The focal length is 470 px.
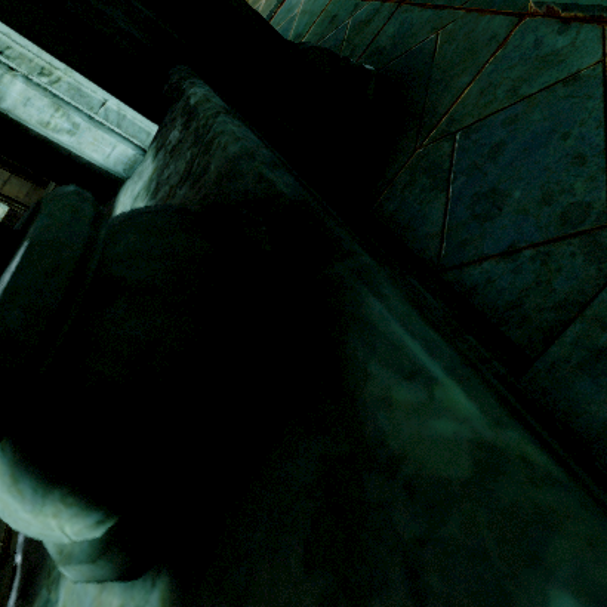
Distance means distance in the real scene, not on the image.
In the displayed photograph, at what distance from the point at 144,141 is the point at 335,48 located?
1.81m

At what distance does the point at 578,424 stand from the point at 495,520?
81 centimetres

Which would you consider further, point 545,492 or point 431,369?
point 431,369

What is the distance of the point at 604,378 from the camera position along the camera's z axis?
3.00 ft

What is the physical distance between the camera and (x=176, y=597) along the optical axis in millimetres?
438

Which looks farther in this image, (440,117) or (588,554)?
(440,117)

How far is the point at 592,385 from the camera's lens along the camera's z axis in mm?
926

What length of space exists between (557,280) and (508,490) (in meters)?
0.99

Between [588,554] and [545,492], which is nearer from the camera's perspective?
[588,554]

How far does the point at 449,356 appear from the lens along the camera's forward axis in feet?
1.20

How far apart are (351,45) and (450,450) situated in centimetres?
264

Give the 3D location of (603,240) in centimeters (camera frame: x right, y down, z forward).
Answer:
(71, -15, 105)

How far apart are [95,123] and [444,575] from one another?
121 centimetres

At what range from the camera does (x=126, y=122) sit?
4.00 ft

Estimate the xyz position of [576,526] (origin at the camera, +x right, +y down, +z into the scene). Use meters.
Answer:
(0.15, 0.12, 0.25)

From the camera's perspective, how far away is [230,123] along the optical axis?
0.91 meters

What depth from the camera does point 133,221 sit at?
498 millimetres

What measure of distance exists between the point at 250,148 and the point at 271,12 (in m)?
3.61

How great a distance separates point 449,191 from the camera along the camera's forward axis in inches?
58.8

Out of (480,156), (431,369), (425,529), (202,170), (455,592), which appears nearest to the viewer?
(455,592)

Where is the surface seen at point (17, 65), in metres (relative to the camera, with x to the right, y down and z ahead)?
(-0.62, -0.53, 1.07)

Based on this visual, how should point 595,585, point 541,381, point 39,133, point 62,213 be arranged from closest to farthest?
point 595,585, point 62,213, point 541,381, point 39,133

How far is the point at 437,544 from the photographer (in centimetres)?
28
